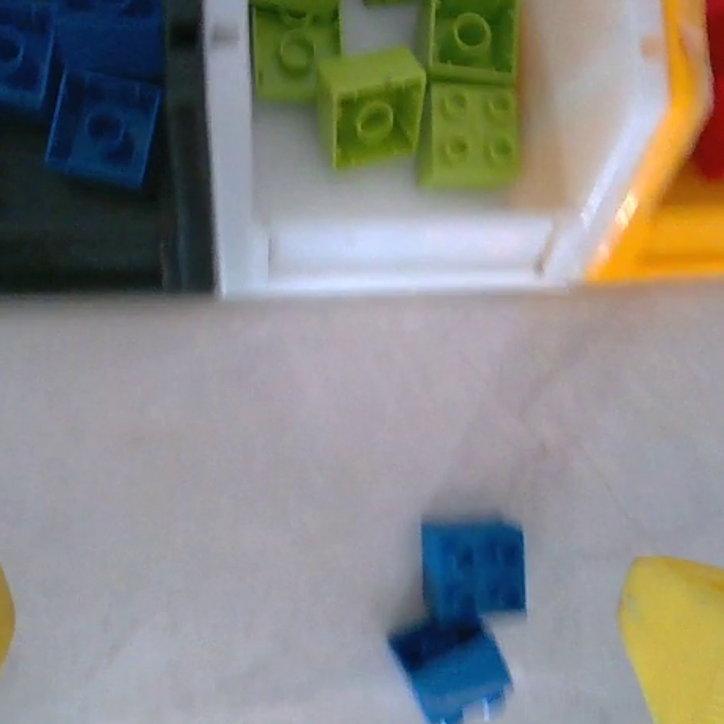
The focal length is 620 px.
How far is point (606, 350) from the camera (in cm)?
24.3
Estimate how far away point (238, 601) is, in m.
0.222
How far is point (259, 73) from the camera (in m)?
0.214
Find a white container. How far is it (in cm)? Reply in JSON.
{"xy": [303, 229], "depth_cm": 18.3}
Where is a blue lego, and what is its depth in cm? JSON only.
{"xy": [106, 115], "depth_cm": 20.5}
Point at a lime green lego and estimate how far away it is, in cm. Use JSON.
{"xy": [369, 92], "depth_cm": 20.0}
